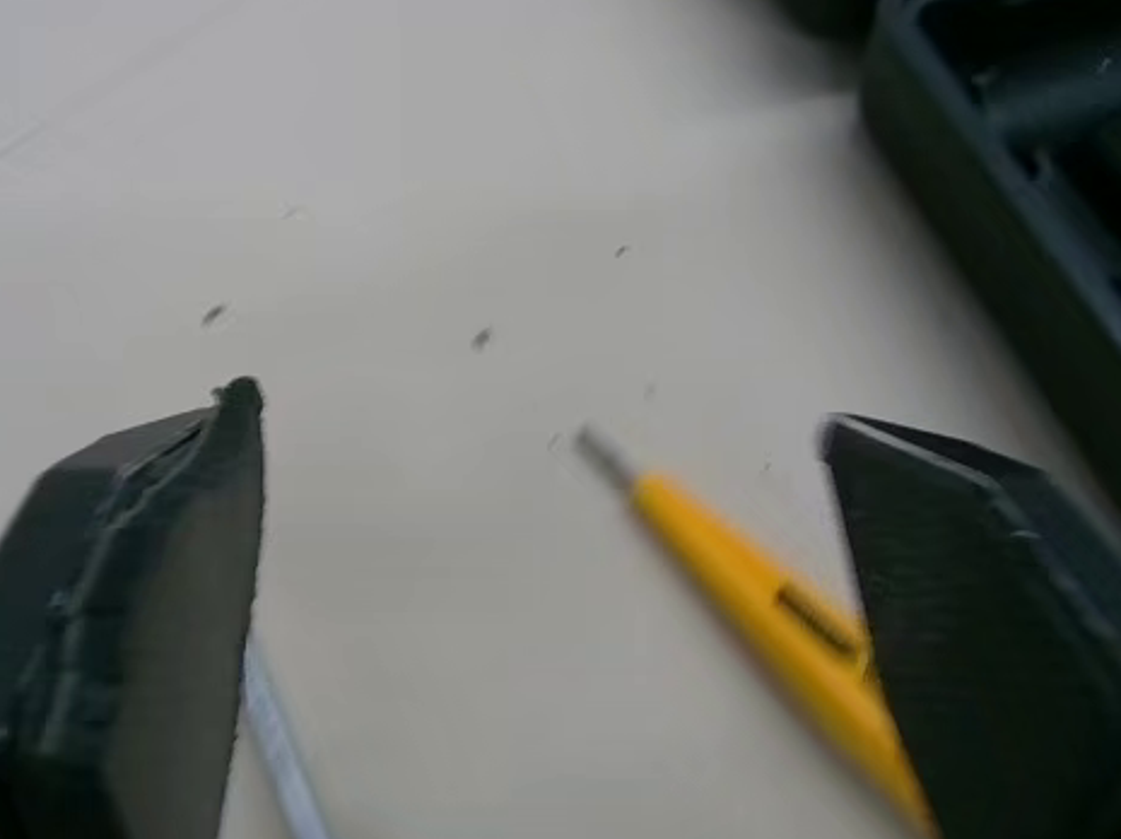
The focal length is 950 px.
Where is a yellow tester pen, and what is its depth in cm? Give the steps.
Position in the image: (816, 649)
Opposite edges: (745, 639), (808, 583)
Span in pixels = sqrt((808 - 745)^2 + (639 - 583)^2) = 84 px
True span: about 1.4 cm
Distance from the camera = focal length * true span / span in pixels = 950 * 1.4 / 84 = 15.8 cm
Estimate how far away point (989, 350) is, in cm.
16.8
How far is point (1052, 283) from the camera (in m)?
0.165
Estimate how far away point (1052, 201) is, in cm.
17.5
